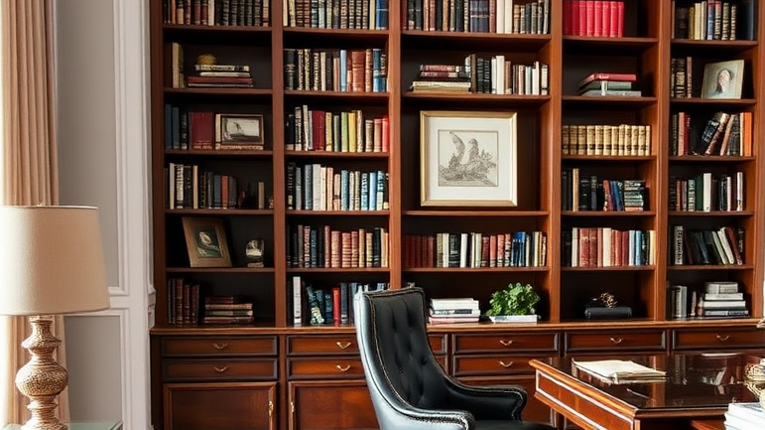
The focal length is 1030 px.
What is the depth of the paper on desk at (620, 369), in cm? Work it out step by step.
Endpoints: (574, 364), (664, 378)
Physical size ≈ 33.7 cm
Size in the image = √((664 − 574)² + (378 − 364)²) = 91 px
Depth = focal length × physical size / size in the image = 1030 × 33.7 / 91 = 381.4 cm
